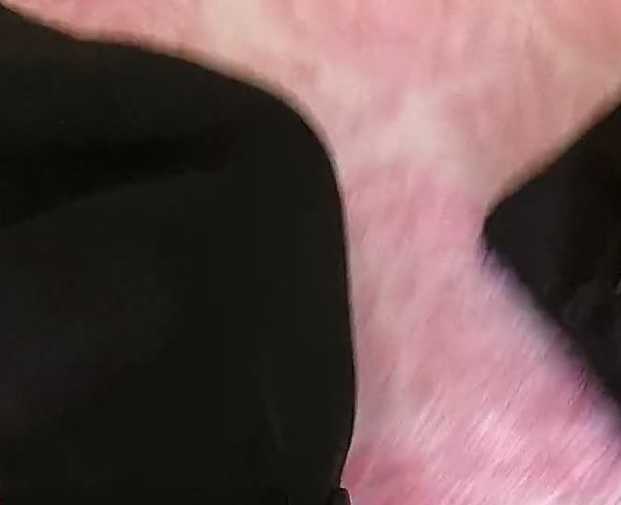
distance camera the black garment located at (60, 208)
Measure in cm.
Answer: Approx. 18 centimetres.
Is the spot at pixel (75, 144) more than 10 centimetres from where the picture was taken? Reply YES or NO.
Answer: YES.
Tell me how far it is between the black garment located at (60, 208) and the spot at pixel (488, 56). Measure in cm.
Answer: Approx. 20 centimetres.
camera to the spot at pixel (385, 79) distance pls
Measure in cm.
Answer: Approx. 29 centimetres.
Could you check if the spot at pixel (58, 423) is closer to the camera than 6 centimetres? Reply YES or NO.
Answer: NO.
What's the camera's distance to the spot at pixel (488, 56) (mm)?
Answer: Approx. 298 millimetres.
